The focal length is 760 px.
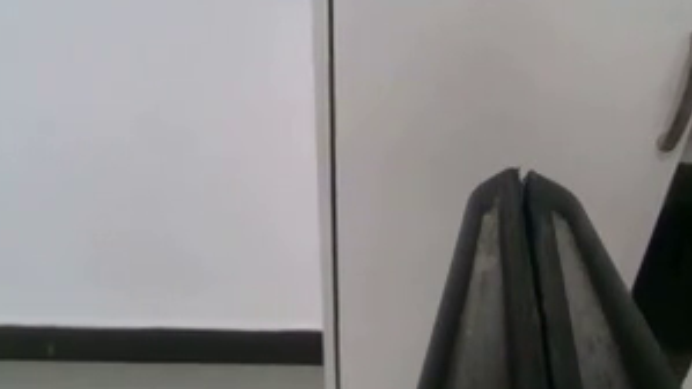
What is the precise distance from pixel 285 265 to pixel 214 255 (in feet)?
0.270

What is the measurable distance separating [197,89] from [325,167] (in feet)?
1.107

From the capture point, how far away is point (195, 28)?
72.7 centimetres

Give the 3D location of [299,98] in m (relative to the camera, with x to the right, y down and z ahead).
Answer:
(-0.041, -0.093, 0.761)

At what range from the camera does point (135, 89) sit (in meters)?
0.773

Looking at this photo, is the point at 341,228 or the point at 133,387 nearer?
the point at 341,228

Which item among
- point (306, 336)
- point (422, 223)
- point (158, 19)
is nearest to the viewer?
point (422, 223)

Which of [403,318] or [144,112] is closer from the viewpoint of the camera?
[403,318]

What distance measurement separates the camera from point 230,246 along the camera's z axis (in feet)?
2.962

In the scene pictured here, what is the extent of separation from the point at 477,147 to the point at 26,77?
496 millimetres

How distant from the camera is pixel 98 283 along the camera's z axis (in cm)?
95.7

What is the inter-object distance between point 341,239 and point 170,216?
411 mm

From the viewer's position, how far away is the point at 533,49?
16.53 inches

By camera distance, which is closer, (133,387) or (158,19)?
(158,19)

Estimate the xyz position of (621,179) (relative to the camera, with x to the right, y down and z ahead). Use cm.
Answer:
(18.2, -1.1, 48.0)

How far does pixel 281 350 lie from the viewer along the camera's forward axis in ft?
3.306

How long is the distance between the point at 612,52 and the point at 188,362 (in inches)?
30.15

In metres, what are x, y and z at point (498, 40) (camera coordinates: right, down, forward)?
(0.085, -0.085, 0.416)

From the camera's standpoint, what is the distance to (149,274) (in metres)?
0.940

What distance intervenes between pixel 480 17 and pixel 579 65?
0.068 metres

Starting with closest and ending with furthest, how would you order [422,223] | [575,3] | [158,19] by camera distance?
[575,3], [422,223], [158,19]

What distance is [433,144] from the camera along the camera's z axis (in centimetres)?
46.3

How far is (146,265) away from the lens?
0.931 meters
